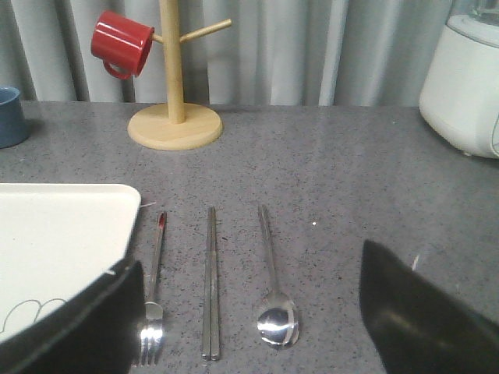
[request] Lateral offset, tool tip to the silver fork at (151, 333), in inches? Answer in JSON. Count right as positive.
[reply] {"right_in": -3.3}
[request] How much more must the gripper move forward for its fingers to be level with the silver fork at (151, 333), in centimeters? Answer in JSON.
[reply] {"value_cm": 15.6}
